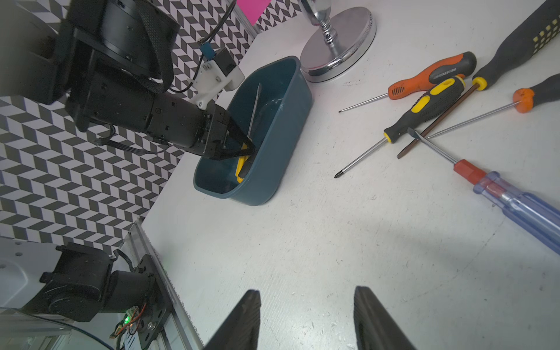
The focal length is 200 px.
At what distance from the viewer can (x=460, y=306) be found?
140 mm

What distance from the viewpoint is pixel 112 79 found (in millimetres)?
195

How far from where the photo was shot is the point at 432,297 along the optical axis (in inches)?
5.92

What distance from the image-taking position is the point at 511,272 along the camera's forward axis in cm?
13.3

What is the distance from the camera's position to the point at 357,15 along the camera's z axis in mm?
341

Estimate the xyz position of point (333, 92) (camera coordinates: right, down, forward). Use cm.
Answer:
(6.6, -13.6, 31.9)

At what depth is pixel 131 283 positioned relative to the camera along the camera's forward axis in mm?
319

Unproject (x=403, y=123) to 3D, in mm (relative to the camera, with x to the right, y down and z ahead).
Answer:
(117, -58, 208)

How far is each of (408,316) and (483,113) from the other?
0.19 meters

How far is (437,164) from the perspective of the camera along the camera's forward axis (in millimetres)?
188

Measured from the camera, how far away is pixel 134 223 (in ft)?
1.79

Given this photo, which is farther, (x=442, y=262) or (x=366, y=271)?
(x=366, y=271)

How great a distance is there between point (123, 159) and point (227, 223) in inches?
15.78

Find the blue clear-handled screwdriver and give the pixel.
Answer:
[515, 203]

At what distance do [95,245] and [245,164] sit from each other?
0.50 metres

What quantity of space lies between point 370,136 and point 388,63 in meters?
0.12

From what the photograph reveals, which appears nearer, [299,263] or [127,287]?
[299,263]

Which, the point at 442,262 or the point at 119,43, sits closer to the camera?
the point at 442,262
